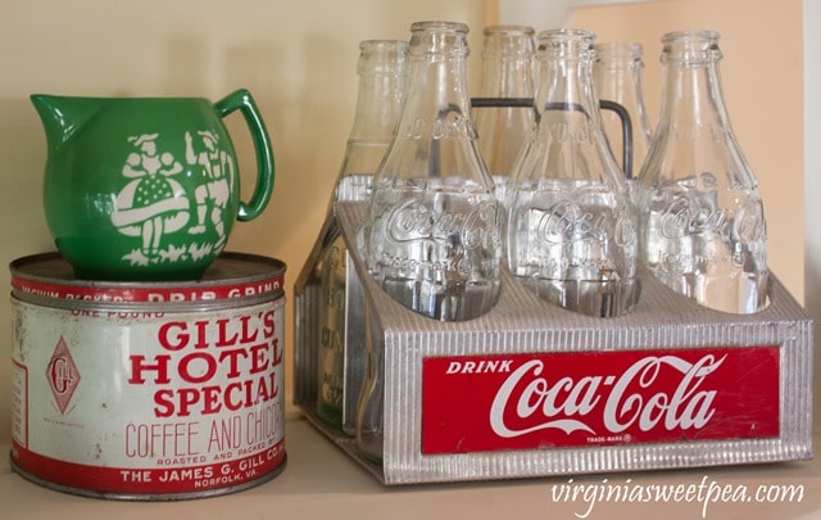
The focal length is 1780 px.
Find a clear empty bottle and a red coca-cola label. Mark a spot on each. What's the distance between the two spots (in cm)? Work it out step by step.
Clear empty bottle: at (430, 211), depth ≈ 84.2 cm
Red coca-cola label: at (597, 398), depth ≈ 83.4 cm
Difference in the image plane ≈ 11.7 cm
Depth difference = 84.2 - 83.4 = 0.8 cm
Distance = sqrt(difference in the image plane^2 + depth difference^2) = sqrt(11.7^2 + 0.8^2) = 11.7 cm
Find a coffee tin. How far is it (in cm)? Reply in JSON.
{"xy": [149, 379], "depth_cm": 78.8}
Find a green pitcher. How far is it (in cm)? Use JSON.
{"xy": [146, 182], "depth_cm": 79.6}
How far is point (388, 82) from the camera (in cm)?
91.9
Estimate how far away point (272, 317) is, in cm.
83.0
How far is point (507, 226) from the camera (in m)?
0.880
